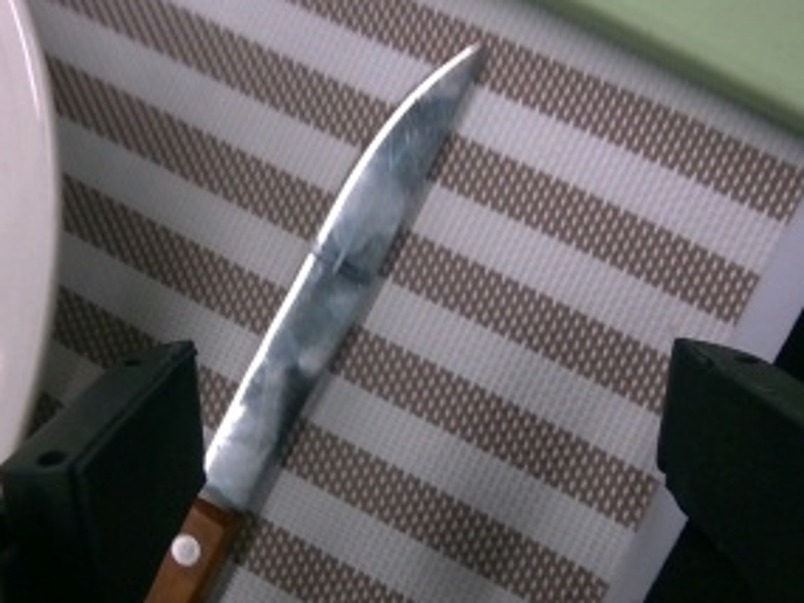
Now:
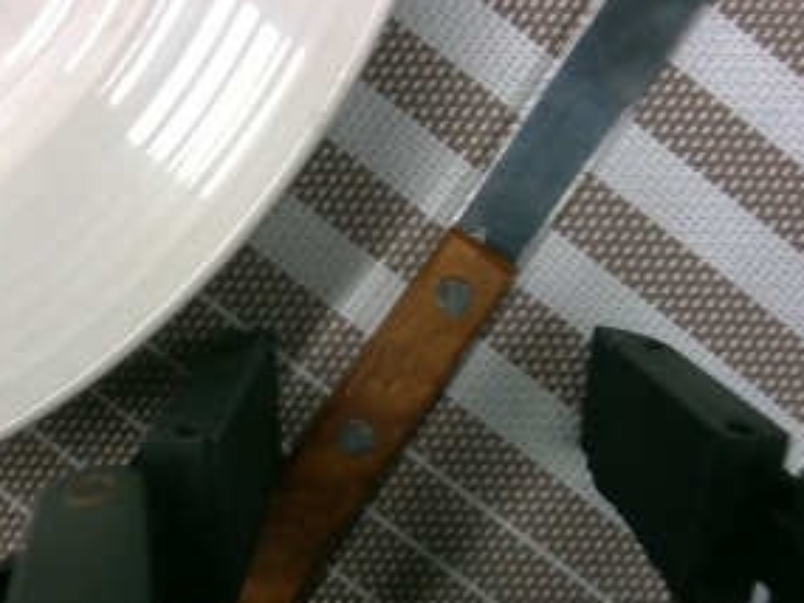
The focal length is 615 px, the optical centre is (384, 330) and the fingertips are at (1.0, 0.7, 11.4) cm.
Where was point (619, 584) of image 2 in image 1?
out of view
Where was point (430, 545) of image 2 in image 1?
out of view
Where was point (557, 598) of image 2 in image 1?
out of view
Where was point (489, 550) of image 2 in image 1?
out of view
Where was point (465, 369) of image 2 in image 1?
[230, 593]
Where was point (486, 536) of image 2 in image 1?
out of view
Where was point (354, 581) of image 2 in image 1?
out of view
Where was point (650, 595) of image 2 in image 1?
out of view
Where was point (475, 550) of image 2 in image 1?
out of view
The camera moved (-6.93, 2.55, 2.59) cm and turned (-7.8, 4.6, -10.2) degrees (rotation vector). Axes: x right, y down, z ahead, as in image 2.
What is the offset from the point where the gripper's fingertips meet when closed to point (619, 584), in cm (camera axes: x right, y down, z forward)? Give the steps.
Match in image 1: out of view, so can't triangulate
Estimated depth ≈ 11.9 cm
Right of the camera = (x - centre x) × depth / focal length = (619 - 384) × 11.9 / 615 = 4.5 cm
Down from the camera = (y - centre y) × depth / focal length = (584 - 330) × 11.9 / 615 = 4.9 cm
Offset = (right, down, depth) - fingertips = (4.5, 4.9, 11.9) - (1.0, 0.7, 11.4) = (3.5, 4.2, 0.5) cm
Is that point where the fingertips would close? no
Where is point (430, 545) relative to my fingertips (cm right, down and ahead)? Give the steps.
Match in image 1: out of view, so can't triangulate
Estimated depth ≈ 11.9 cm
Right of the camera = (x - centre x) × depth / focal length = (430 - 384) × 11.9 / 615 = 0.9 cm
Down from the camera = (y - centre y) × depth / focal length = (545 - 330) × 11.9 / 615 = 4.2 cm
Offset = (right, down, depth) - fingertips = (0.9, 4.2, 11.9) - (1.0, 0.7, 11.4) = (-0.1, 3.5, 0.5) cm
Is that point where the fingertips would close? no
